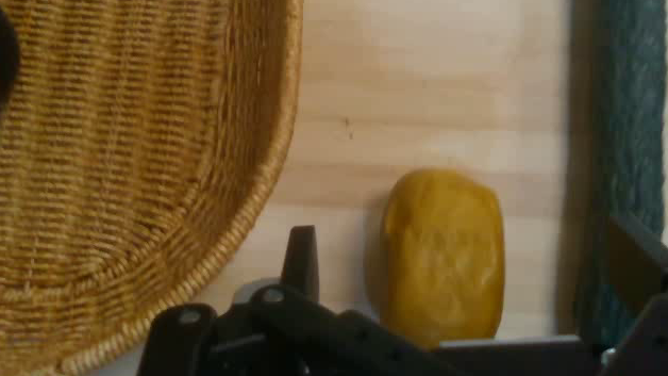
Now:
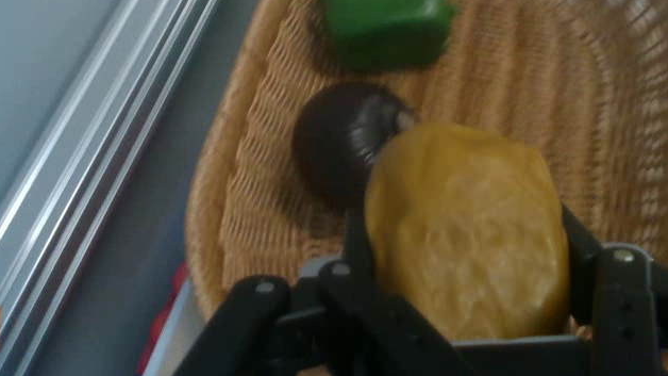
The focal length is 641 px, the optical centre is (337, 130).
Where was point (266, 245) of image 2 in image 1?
out of view
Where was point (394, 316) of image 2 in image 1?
on the gripper
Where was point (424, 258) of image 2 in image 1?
moved
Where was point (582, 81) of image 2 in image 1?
out of view
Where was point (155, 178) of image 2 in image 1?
out of view
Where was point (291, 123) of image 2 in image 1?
out of view
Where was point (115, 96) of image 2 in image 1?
out of view
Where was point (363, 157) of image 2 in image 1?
out of view
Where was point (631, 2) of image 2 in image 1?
out of view
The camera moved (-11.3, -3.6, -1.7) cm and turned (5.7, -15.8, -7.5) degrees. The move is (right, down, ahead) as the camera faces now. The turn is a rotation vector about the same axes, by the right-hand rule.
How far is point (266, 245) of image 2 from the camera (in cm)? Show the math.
Match in image 1: out of view, so can't triangulate
Depth ≈ 37.9 cm
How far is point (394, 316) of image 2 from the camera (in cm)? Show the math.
Match in image 1: it moves with the camera, so can't triangulate
Depth ≈ 11.1 cm
